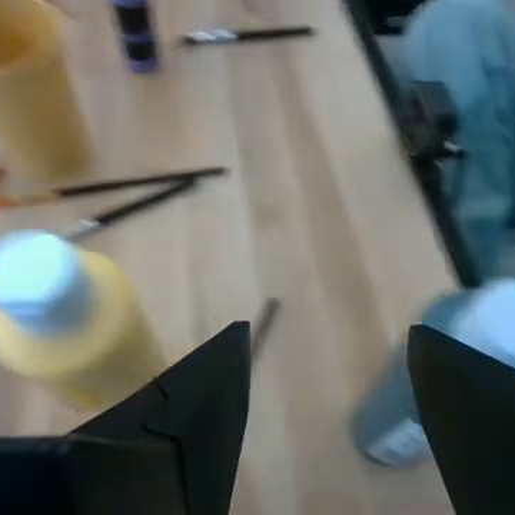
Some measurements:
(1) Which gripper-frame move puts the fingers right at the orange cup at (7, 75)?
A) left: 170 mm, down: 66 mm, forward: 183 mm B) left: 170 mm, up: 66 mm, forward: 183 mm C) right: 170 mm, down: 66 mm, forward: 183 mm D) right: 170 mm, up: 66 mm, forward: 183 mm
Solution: B)
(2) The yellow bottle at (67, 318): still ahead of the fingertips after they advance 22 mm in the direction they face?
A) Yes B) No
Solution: A)
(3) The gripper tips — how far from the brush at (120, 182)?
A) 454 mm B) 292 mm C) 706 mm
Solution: B)
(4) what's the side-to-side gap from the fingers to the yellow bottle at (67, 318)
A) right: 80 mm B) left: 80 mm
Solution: B)
